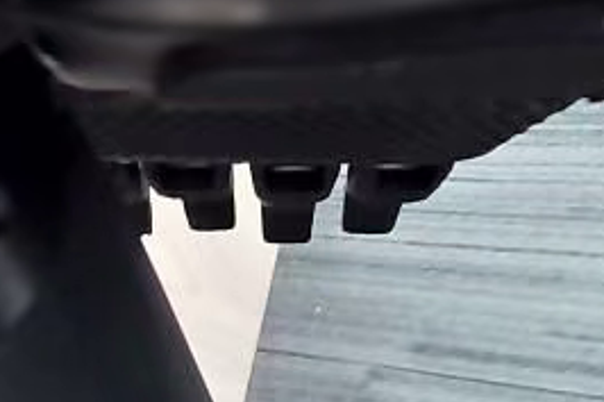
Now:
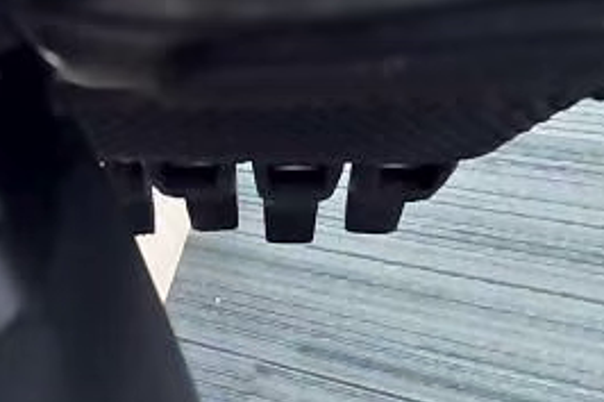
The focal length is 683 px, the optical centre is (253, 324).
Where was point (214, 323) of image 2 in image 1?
[317, 333]
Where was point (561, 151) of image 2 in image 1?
out of view
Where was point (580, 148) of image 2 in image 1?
out of view
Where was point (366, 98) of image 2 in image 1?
on the gripper
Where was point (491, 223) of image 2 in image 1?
out of view
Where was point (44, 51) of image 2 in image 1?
on the gripper
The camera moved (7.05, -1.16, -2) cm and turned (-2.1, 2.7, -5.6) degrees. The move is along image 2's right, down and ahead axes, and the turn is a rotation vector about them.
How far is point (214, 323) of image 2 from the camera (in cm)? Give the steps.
Same point in image 1: (317, 333)
Lens distortion: small
Without the rotation = (317, 333) rotated by (2.1, -2.7, 5.6) degrees = (285, 313)
Parallax in x = 285 − 214 = 71 px
Pixels from centre = 285 − 253 = 32 px
Depth = (focal length × move right − pixels from centre × move ahead) / parallax = (683 × 7.05 − 32 × (-2)) / 71 = (4815.15 − (-64)) / 71 = 4879.15 / 71 = 68.7 cm
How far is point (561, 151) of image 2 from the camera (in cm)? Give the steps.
Same point in image 1: out of view, so can't triangulate
Depth by eye ≈ 61.0 cm
